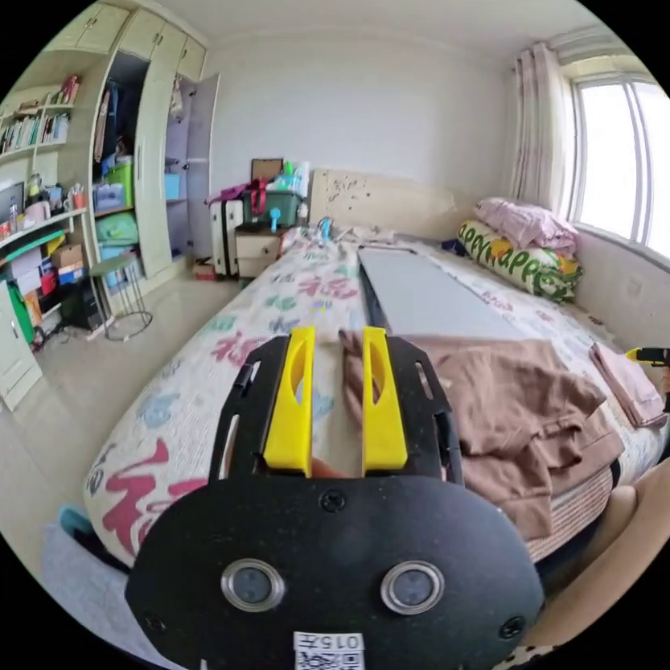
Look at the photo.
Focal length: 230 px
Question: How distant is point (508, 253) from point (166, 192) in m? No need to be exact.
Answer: 3.7 meters

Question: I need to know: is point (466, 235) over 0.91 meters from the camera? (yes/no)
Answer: Yes

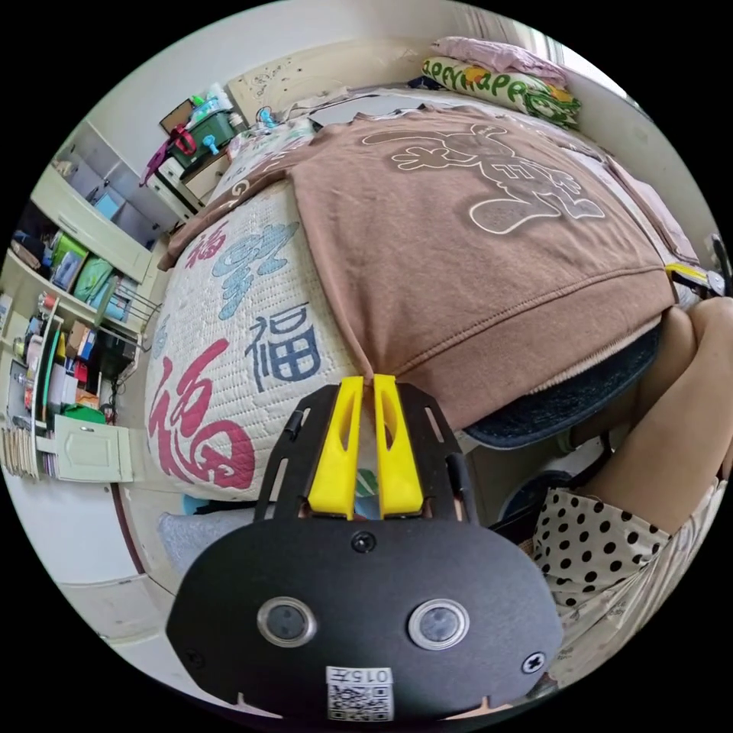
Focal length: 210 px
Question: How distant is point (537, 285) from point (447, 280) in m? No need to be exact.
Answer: 0.1 meters

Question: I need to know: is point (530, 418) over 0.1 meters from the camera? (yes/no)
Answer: Yes

